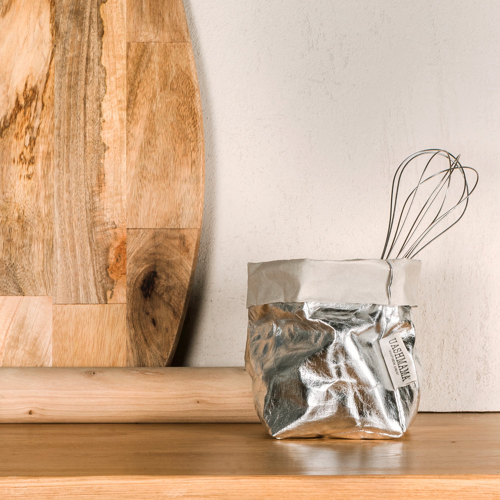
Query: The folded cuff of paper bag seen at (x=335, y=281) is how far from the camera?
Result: 56.0 centimetres
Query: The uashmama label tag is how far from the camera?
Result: 55.8 centimetres
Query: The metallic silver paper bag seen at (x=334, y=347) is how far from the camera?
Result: 55.6 centimetres
